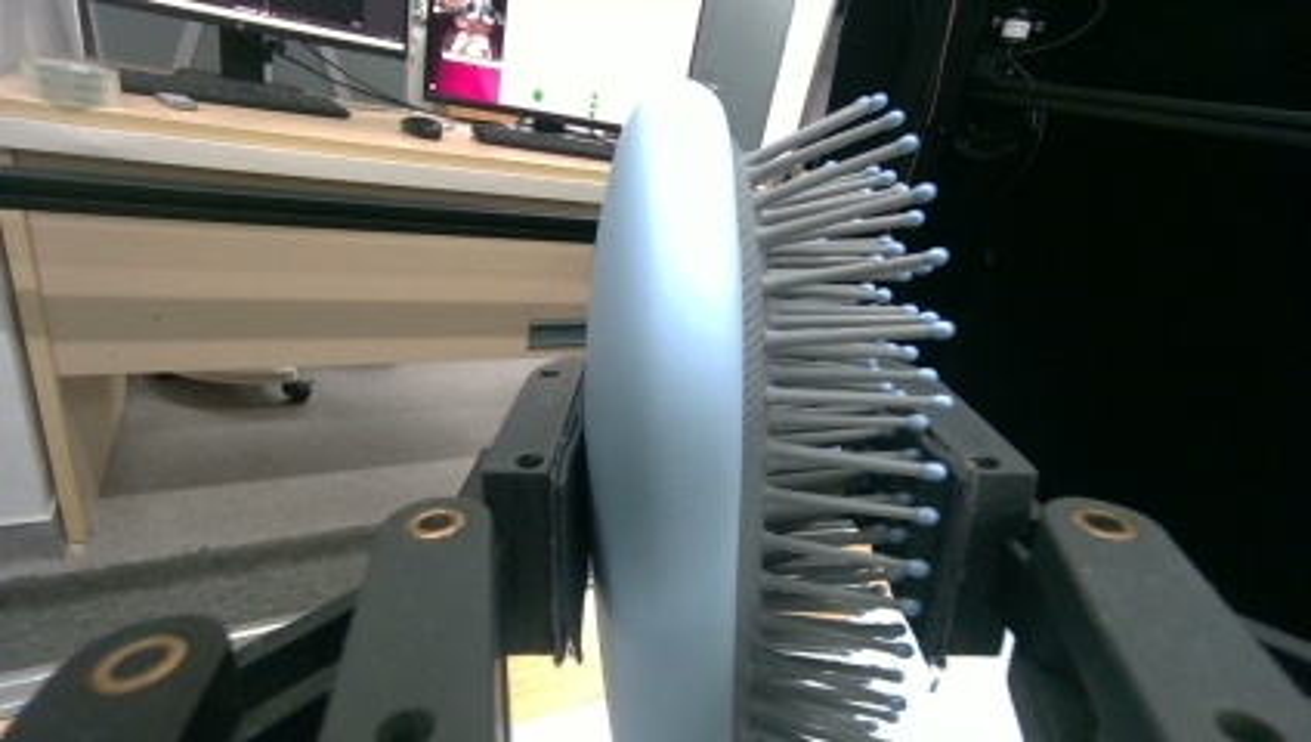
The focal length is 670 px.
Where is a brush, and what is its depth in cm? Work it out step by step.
Location: (799, 449)
Edges: (584, 409), (927, 424)
Size in pixels = sqrt((927 - 584)^2 + (424 - 409)^2) = 343 px
Physical size: about 4.3 cm
Distance = focal length * physical size / size in pixels = 670 * 4.3 / 343 = 8.4 cm
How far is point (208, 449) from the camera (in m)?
1.466
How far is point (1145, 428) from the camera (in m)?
1.075
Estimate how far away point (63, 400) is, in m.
1.082
